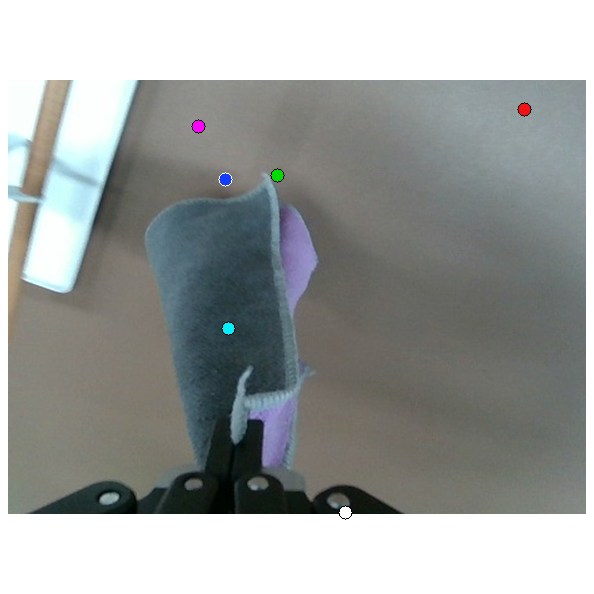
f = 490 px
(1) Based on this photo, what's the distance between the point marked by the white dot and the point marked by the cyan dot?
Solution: Around 91 mm
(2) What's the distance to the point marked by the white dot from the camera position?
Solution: Around 107 mm
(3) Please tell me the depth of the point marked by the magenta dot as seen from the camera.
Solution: Around 379 mm
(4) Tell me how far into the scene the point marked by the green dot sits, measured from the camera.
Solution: Around 406 mm
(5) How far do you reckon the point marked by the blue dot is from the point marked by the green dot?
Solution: Around 44 mm
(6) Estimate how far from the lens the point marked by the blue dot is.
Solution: Around 402 mm
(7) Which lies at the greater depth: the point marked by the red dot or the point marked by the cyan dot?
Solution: The point marked by the red dot
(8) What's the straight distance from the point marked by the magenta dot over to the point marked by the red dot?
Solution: Around 266 mm
